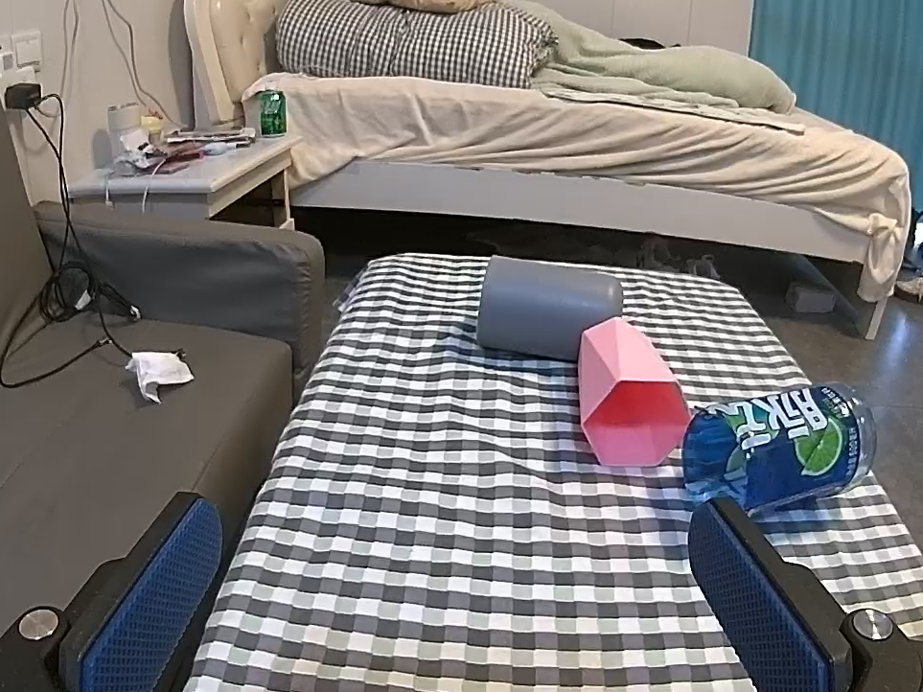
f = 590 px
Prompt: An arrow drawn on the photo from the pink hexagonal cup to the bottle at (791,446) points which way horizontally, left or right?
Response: right

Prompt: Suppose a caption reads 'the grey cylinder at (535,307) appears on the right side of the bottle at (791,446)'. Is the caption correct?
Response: no

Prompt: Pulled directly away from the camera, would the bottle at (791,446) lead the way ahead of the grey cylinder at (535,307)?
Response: no

